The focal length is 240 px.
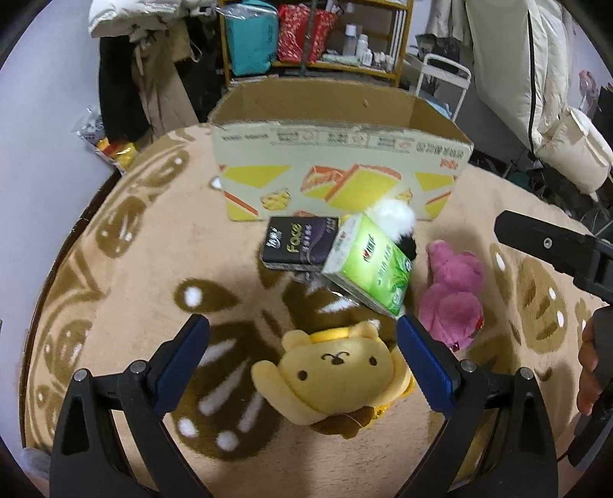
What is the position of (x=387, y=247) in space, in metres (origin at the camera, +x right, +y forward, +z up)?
(0.067, 0.179, 0.002)

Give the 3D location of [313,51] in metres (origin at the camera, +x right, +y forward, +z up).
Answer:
(0.039, 0.651, 0.736)

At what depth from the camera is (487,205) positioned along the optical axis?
0.971ft

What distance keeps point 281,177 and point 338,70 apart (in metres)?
0.87

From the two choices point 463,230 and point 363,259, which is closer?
point 363,259

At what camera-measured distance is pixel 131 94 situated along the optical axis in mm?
553

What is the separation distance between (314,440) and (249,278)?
0.15 meters

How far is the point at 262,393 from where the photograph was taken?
0.452 feet

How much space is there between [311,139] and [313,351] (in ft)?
0.50

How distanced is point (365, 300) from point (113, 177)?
1.28 m

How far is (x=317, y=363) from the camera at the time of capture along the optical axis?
0.450ft

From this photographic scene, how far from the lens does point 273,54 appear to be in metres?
0.66

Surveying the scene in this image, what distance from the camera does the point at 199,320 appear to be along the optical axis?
9.7 centimetres

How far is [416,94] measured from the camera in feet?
2.05

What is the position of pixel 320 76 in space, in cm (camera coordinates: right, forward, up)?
(7.3, 77.8, 71.0)

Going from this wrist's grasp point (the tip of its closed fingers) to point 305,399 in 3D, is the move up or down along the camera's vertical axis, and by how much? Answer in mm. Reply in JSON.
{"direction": "down", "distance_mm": 59}

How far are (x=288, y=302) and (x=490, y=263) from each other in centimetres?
25.6

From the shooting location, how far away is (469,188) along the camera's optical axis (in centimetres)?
31.6

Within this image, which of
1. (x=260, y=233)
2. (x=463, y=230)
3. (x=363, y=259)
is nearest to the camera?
(x=363, y=259)

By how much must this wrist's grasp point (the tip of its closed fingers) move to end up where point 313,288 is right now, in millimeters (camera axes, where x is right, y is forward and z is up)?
(10, 78, 0)

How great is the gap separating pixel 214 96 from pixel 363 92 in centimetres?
89.5

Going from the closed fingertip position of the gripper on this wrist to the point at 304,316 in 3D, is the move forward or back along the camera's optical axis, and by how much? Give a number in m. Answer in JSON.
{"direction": "forward", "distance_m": 0.064}

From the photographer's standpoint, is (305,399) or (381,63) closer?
(305,399)

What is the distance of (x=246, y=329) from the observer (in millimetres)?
183

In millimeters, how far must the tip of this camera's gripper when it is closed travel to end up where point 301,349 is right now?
39

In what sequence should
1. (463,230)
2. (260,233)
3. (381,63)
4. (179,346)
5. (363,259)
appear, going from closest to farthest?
(179,346)
(363,259)
(260,233)
(463,230)
(381,63)

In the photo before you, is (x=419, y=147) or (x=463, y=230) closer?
(x=419, y=147)
